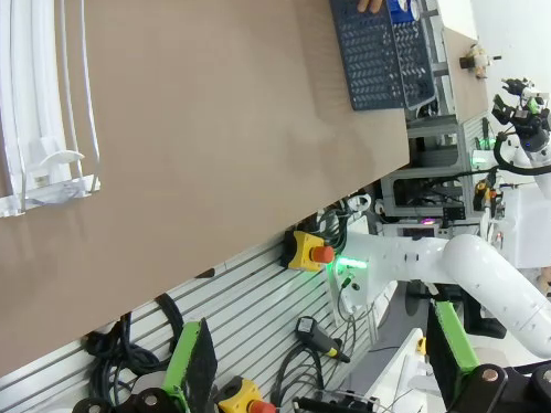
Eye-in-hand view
Q1. Tell me how far it is between the dispenser at pixel <25, 56> and the spot at <218, 401>.
A1. about 65.0cm

Q2. How far is the dispenser at pixel <25, 56> from where the picture was taken?
A2. about 32.6cm

Q3. Please tell me the depth of the spot at <218, 401> as seen from the camera.
A3. about 69.9cm

Q4. Tell me: the spot at <9, 94> or the spot at <258, 272>, which is nearer the camera?
A4. the spot at <9, 94>

Q5. What's the depth to the spot at <21, 264>?
A5. about 33.6cm

Q6. The spot at <432, 201> is how far from the camera?
A6. about 270.1cm

Q7. Give the depth of the spot at <145, 338> relative to the camera.
A7. about 59.4cm

Q8. is the camera less than 220cm away from the spot at <372, 316>
Return a boolean.
A8. true

